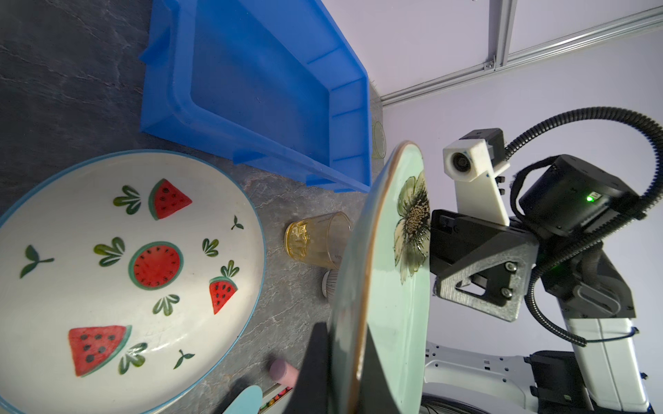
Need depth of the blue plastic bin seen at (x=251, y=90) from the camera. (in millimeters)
about 338 mm

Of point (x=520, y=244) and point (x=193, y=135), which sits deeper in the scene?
point (x=193, y=135)

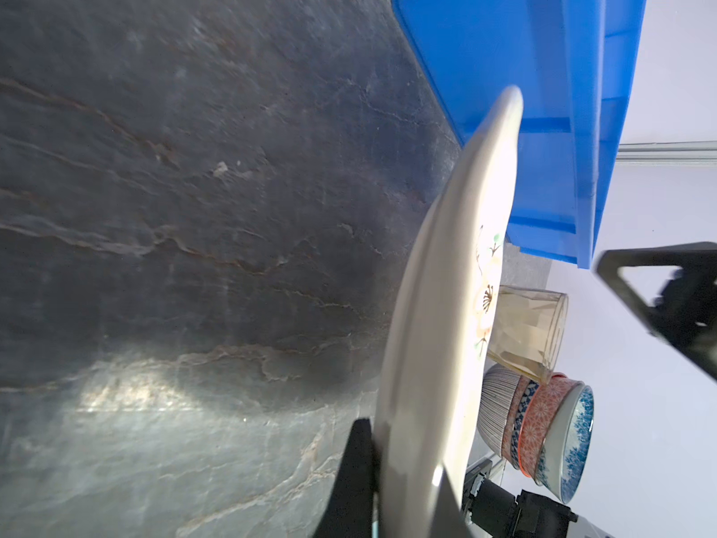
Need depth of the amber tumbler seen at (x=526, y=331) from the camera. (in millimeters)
about 254 mm

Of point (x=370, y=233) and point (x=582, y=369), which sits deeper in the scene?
point (x=582, y=369)

